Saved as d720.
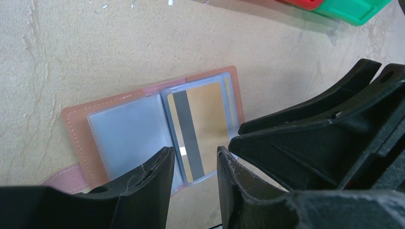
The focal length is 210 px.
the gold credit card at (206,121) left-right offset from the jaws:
right: 1 cm
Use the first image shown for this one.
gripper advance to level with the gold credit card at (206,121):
5 cm
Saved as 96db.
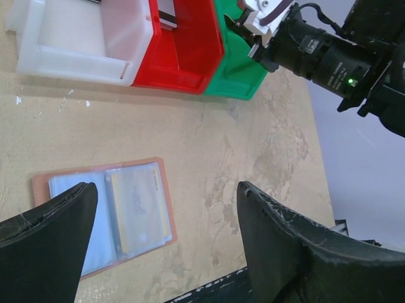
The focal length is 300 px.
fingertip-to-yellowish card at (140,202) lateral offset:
left: 4 cm
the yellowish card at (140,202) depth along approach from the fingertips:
9 cm
